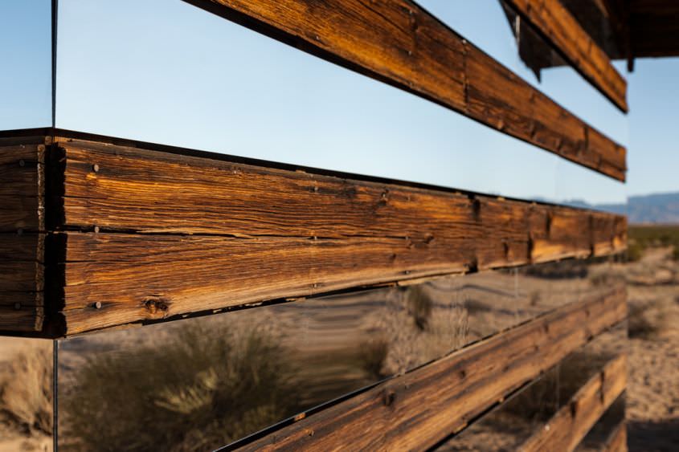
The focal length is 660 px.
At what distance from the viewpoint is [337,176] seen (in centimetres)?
133

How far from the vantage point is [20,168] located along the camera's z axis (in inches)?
30.6

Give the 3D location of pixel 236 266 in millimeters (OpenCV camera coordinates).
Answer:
(-168, 67, 1070)

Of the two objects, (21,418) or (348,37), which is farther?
(348,37)

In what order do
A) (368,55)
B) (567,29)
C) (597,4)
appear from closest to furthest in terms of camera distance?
(368,55)
(567,29)
(597,4)

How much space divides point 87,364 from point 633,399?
30.0 ft

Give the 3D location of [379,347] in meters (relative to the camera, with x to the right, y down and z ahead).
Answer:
(0.09, 0.28, 1.51)

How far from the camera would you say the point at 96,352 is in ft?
2.73

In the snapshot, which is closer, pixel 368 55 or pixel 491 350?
pixel 368 55

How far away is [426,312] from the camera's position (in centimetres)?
176

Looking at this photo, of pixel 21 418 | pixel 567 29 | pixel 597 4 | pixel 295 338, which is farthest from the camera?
pixel 597 4

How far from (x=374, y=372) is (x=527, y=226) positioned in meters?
1.24

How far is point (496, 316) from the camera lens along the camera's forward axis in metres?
2.32

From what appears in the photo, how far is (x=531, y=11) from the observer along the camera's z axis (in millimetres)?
2617

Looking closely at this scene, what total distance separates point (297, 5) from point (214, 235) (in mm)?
471

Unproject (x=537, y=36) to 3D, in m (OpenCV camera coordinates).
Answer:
(0.84, -0.80, 2.78)

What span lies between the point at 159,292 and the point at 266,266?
0.81ft

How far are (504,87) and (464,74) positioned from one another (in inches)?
16.5

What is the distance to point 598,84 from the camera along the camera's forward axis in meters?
3.95

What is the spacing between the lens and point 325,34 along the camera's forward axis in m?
1.28

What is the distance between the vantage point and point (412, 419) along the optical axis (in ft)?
5.52

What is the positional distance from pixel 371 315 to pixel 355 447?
0.29m

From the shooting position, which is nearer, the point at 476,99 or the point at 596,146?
the point at 476,99
